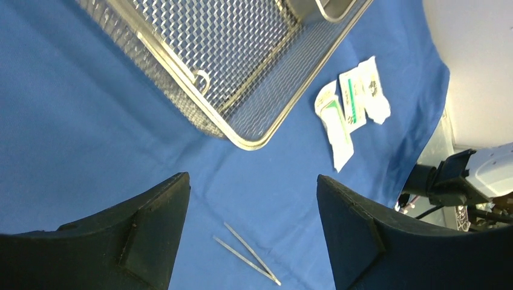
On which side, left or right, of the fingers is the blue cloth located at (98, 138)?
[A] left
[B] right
A

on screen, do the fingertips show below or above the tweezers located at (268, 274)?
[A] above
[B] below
A

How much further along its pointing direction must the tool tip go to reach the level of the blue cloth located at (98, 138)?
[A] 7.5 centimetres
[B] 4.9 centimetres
B

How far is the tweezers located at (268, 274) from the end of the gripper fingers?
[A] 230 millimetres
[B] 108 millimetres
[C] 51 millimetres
A

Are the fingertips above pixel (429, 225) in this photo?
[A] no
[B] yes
B

